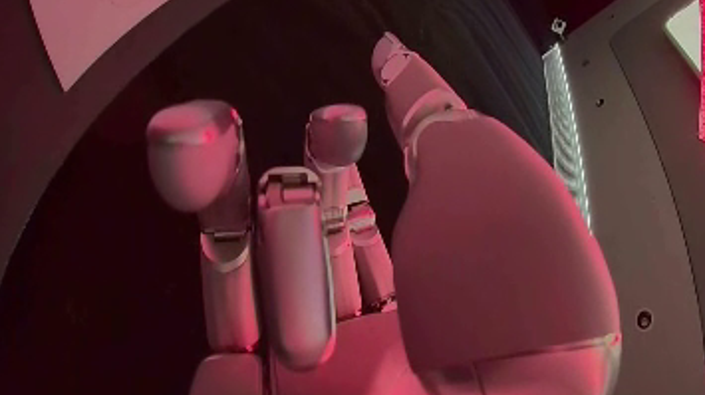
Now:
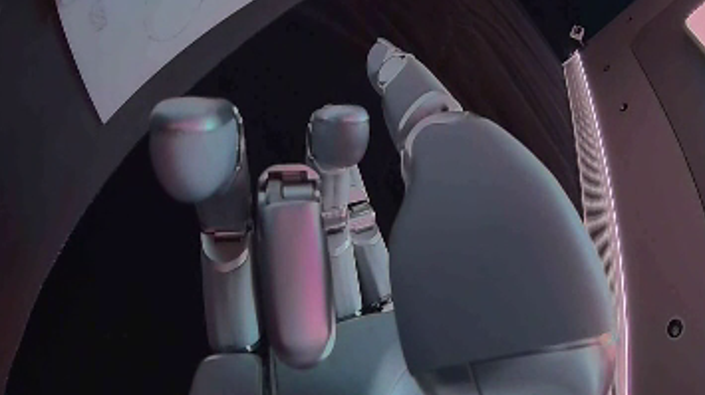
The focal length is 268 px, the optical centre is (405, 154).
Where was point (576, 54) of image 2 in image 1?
[556, 47]
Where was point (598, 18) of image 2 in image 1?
[580, 13]
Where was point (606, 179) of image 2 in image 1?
[581, 172]
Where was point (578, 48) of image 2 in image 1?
[559, 42]
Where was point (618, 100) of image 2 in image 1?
[595, 95]
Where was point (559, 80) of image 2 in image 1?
[537, 71]
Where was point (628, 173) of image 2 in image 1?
[602, 167]
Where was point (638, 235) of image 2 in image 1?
[609, 227]
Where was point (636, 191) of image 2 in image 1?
[609, 185]
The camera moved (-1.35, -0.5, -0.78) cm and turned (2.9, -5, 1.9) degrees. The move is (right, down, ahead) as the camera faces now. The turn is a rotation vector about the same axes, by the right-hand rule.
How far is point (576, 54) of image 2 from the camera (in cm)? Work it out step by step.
In image 1: (556, 47)
Lens distortion: too large to triangulate
Depth ≈ 228.5 cm
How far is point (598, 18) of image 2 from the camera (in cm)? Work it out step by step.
In image 1: (580, 13)
Lens distortion: too large to triangulate
Depth ≈ 212.1 cm
